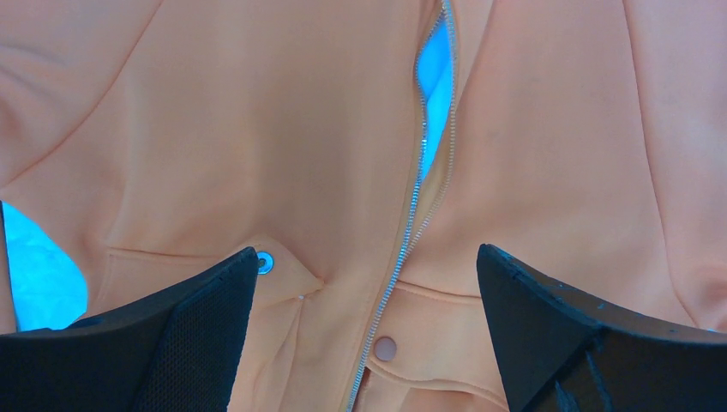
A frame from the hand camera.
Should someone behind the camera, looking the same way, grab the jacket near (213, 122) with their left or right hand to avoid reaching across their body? left
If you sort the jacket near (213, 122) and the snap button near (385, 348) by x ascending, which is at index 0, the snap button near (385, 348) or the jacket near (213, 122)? the jacket
